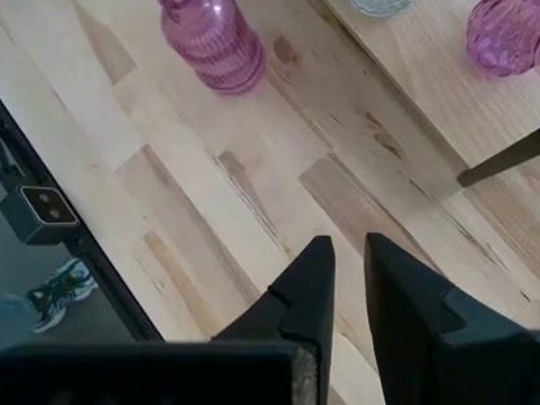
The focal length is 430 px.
How far away along the pointing direction is the pink vase @ (210,34) from the gripper fingertips? Use a full sentence.
Answer: The approach depth from the fingertips to the pink vase @ (210,34) is about 22.2 cm.
Shift needed to aim at the pink vase @ (210,34), excluding any forward motion? Use a full sentence.
Answer: The gripper is lined up with the pink vase @ (210,34) once it moves 7.9 cm left and 4.6 cm up.
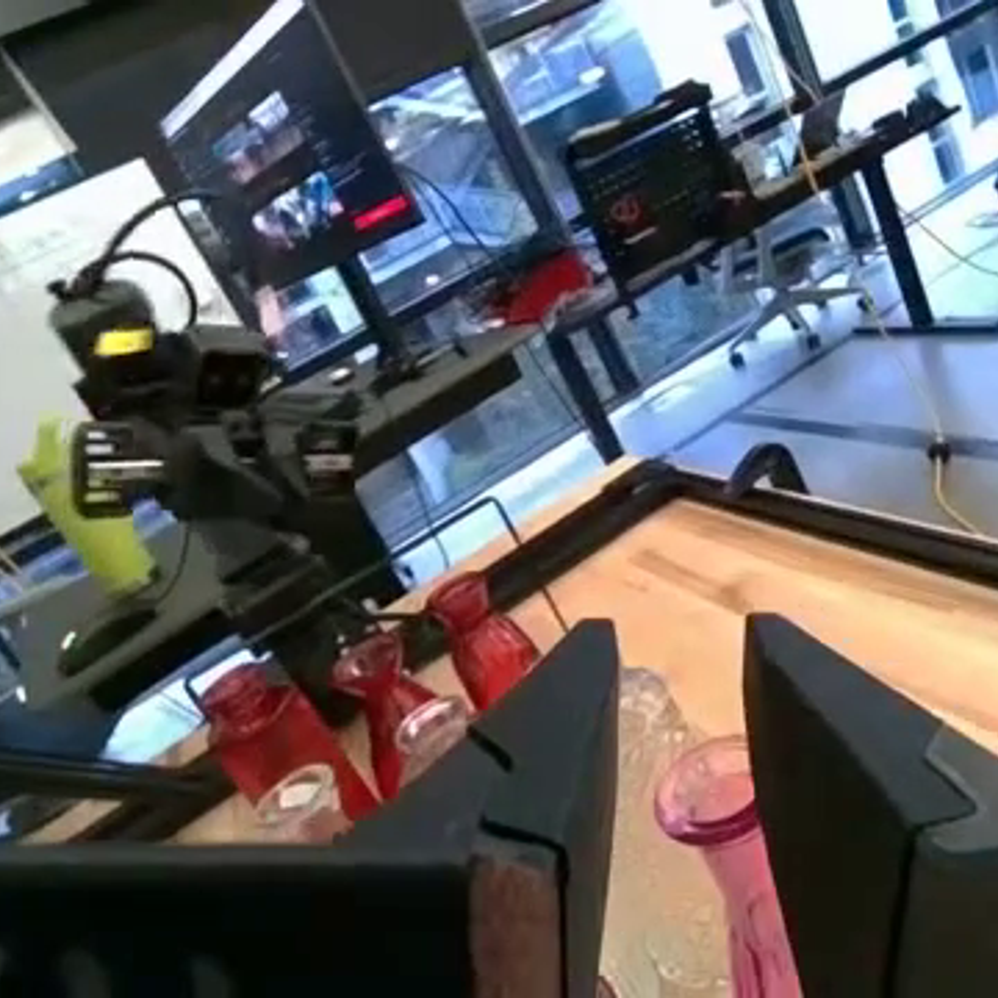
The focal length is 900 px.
How far away along the pointing direction is the pink vase @ (708,819) from the gripper fingertips? Use a full sentence.
Answer: The approach depth from the fingertips to the pink vase @ (708,819) is about 8.3 cm.
Shift needed to aim at the pink vase @ (708,819), excluding any forward motion? Use a full sentence.
Answer: The gripper is lined up with the pink vase @ (708,819) once it moves 1.7 cm right and 9.5 cm down.
